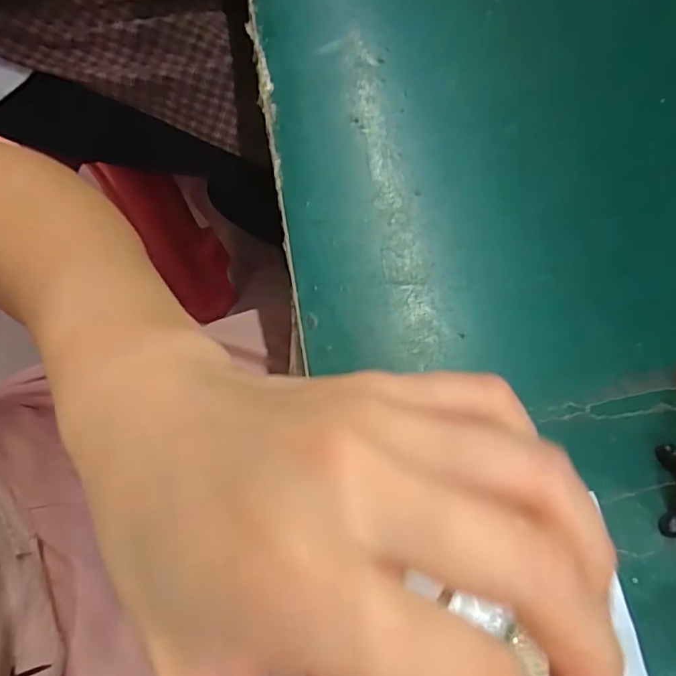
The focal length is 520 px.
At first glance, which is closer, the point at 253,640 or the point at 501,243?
the point at 253,640

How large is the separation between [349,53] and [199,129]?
307mm

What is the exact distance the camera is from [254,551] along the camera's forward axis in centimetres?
9.5

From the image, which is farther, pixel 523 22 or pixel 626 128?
pixel 523 22

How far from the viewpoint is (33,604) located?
9.42 inches

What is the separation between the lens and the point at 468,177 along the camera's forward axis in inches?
11.05

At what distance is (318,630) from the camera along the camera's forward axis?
9.0 centimetres

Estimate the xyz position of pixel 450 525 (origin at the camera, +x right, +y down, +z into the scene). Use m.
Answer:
(0.022, 0.036, 0.098)

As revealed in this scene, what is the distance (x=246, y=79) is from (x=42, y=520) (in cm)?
47.3

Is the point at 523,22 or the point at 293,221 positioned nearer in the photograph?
the point at 293,221

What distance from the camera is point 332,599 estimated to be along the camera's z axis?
0.09 m

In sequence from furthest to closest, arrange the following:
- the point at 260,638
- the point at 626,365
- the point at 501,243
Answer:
the point at 501,243
the point at 626,365
the point at 260,638

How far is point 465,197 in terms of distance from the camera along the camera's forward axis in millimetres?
276

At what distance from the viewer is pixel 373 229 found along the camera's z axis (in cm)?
27.1

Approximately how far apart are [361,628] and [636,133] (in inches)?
11.81

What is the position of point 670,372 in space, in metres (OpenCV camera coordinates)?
(0.154, 0.016, 0.235)

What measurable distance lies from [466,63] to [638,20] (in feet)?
0.36

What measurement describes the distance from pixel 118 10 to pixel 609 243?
22.36 inches

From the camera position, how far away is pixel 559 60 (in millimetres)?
307

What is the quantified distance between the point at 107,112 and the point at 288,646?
0.67m

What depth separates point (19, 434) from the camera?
34.9 centimetres

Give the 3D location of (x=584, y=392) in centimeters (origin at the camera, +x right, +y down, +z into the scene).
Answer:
(11.3, 2.5, 23.5)

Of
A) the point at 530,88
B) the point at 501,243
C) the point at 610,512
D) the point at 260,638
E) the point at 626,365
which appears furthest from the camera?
the point at 530,88
